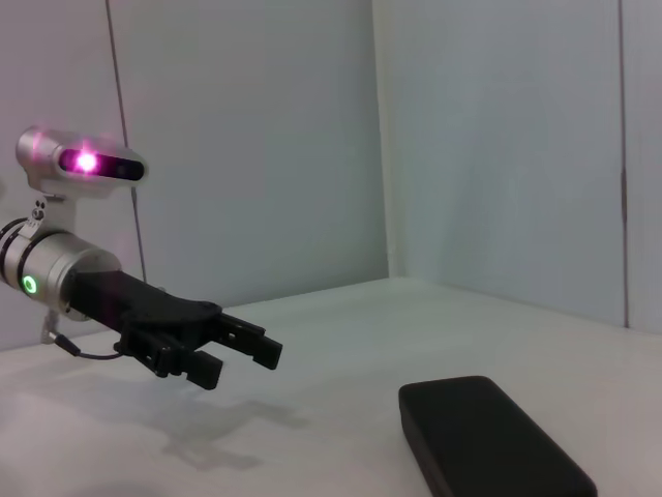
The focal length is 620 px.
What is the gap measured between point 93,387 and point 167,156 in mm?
309

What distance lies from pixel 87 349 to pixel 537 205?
20.58 inches

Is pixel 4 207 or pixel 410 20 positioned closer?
pixel 4 207

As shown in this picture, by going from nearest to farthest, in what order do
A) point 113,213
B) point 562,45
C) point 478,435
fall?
point 478,435, point 562,45, point 113,213

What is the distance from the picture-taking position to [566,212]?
2.154 feet

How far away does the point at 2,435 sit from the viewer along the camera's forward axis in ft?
1.61

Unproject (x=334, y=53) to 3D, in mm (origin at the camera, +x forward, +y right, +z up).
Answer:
(868, -5, 272)

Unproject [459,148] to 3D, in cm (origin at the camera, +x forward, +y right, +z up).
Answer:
(79.0, 15.3, 12.8)

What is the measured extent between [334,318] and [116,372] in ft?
0.85

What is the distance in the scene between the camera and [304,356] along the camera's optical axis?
2.054 feet

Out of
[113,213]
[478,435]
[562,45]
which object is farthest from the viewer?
[113,213]

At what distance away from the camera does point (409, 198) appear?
2.977ft

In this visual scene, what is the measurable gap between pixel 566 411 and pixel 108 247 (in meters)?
0.55

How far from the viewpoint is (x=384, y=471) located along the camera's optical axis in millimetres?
397

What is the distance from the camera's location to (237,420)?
0.49 m

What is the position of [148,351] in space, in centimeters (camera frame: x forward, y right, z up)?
(39.8, -12.0, -6.4)

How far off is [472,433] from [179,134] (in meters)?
0.56

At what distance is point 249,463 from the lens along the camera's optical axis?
0.42 meters

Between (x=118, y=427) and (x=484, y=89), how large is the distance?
527mm

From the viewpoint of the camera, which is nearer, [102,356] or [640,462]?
[640,462]

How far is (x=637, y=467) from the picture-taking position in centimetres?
37.5

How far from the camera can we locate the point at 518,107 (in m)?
0.69

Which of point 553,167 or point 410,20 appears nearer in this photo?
point 553,167
